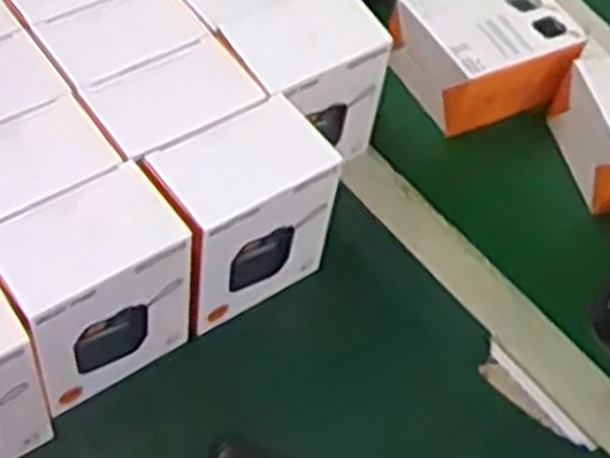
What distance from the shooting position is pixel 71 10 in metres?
0.580

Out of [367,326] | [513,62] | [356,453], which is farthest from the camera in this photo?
[513,62]

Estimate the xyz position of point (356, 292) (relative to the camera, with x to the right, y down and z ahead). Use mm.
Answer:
(34, 43, 612)

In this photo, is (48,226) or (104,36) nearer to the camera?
(48,226)

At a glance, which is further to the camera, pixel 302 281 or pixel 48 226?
pixel 302 281

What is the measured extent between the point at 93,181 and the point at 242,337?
147 mm

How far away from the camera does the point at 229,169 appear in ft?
1.688

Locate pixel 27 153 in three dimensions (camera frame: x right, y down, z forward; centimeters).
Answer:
(-15.6, -4.2, 50.3)

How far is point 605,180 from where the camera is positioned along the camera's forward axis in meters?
0.663

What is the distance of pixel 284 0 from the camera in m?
0.595

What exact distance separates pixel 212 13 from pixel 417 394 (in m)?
0.275

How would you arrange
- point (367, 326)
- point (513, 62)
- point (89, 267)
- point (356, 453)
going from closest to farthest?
point (89, 267)
point (356, 453)
point (367, 326)
point (513, 62)

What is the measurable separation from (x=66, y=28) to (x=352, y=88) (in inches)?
7.44

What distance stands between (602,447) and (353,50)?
0.285 metres

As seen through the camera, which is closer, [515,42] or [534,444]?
[534,444]

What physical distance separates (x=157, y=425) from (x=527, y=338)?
245 mm

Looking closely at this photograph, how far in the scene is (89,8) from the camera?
0.583 meters

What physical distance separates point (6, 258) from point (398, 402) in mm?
251

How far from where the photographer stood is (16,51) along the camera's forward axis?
0.549 metres

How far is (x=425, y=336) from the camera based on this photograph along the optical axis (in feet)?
1.956

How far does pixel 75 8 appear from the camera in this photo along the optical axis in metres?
0.581

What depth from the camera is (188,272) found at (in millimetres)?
508

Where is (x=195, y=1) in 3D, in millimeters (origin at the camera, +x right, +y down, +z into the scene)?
(-72, -150, 595)
